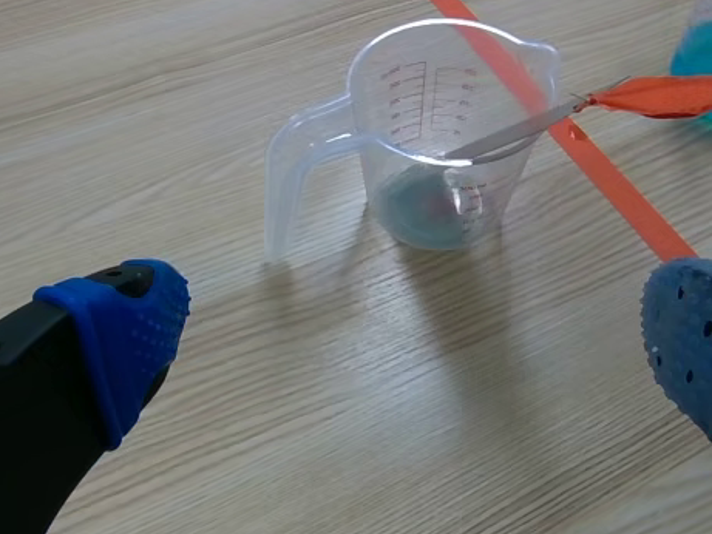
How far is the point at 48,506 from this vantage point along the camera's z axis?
0.085 metres

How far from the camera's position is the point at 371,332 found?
0.984 ft

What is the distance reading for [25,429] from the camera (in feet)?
0.259

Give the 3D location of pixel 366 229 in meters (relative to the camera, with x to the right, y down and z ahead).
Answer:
(0.006, -0.021, 0.333)

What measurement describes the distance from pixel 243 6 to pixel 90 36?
0.109m

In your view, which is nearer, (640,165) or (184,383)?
(184,383)

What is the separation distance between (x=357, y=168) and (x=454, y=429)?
0.525 feet

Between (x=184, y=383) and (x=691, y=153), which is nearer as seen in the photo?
(x=184, y=383)

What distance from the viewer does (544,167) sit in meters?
0.354

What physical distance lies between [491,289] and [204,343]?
5.77 inches

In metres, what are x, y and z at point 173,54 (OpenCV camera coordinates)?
(-0.124, -0.145, 0.414)

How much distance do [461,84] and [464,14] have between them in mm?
152

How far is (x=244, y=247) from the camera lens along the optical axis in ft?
1.076

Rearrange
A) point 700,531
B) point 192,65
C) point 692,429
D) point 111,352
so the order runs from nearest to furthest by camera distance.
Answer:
point 111,352 → point 700,531 → point 692,429 → point 192,65

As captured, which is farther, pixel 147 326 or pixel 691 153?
pixel 691 153

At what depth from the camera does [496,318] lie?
30.2cm

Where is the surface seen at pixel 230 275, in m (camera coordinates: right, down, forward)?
(-0.065, 0.004, 0.319)

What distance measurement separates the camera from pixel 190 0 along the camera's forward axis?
0.446 meters

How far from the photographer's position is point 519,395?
281 millimetres

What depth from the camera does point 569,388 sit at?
28.2 cm

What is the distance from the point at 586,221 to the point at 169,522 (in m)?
0.256

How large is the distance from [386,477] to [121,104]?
0.932 feet

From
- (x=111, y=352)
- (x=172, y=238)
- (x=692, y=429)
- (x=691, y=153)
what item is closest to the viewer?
(x=111, y=352)
